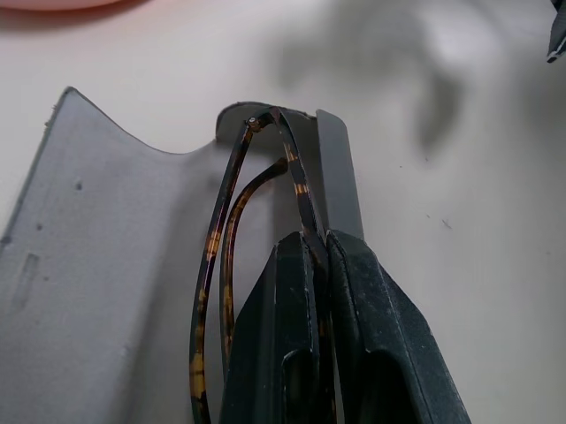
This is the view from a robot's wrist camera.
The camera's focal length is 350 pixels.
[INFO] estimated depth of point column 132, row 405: 4 inches.
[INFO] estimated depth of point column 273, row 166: 6 inches.
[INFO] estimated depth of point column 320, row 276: 3 inches.
